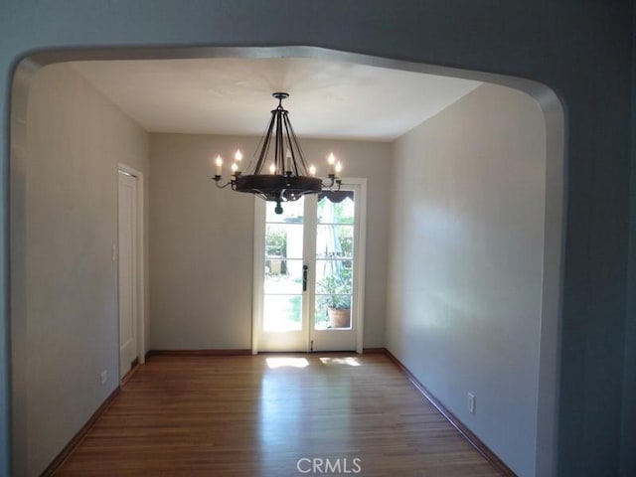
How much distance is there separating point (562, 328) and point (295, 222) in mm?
3432

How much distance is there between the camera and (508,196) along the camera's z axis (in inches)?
98.7

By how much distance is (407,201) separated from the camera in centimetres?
426

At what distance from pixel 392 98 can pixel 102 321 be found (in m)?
2.92

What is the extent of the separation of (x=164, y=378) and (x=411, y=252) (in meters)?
2.78

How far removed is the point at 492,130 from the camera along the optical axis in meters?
2.69

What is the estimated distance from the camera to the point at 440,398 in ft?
11.2

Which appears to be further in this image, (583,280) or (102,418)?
(102,418)

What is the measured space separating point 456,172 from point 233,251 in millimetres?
2661

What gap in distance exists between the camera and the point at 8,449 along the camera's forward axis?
1504 mm

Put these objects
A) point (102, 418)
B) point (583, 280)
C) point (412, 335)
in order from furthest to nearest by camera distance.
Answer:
1. point (412, 335)
2. point (102, 418)
3. point (583, 280)

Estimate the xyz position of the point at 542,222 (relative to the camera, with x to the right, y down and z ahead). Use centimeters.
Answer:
(123, -9, 221)

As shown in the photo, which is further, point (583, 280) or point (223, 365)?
point (223, 365)

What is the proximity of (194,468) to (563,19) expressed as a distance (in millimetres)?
3072

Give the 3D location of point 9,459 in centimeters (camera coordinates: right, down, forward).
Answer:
(-116, 83, 151)

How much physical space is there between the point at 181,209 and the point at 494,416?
12.1 feet

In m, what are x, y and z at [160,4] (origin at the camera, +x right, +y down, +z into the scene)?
(-0.59, -0.87, 1.50)

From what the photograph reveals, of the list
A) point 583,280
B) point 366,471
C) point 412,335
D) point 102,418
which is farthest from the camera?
point 412,335

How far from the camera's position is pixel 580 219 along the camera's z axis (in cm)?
166

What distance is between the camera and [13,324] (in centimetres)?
152

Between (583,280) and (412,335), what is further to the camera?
(412,335)

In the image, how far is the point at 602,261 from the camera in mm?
1680

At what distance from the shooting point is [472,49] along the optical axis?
5.30 ft
